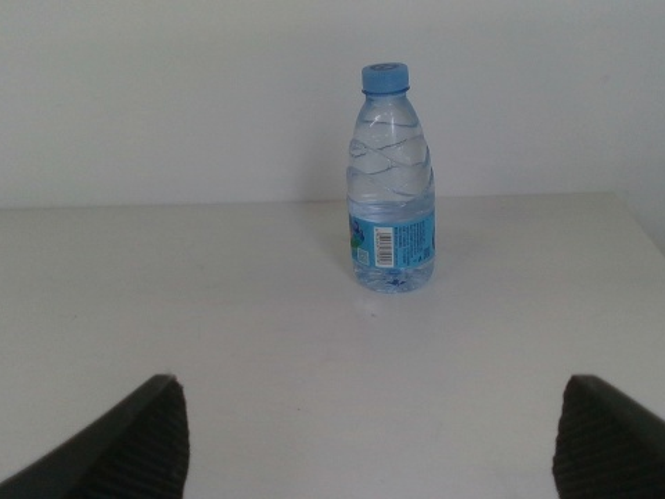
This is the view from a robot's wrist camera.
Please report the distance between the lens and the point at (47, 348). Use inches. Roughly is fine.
18

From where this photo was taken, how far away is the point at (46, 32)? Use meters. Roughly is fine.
0.60

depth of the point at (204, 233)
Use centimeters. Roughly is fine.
61

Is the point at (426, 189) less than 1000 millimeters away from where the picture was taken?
Yes.

